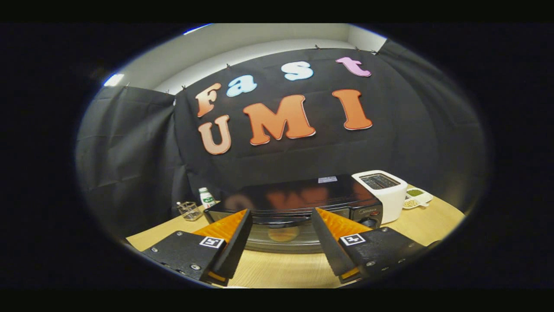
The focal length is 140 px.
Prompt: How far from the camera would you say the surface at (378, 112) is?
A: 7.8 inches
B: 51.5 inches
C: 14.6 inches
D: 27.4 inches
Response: D

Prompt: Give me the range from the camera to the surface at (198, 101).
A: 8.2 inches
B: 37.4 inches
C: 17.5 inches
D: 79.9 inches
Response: B

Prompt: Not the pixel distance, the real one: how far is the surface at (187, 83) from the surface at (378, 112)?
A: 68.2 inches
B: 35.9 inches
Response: A

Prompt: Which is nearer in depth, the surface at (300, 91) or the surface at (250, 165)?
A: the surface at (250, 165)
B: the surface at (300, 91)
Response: B

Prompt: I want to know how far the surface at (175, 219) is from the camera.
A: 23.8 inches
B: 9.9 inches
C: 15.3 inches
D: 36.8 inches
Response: A

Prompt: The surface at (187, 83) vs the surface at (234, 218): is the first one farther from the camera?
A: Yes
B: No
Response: A

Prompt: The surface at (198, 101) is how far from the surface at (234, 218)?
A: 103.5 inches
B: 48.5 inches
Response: B

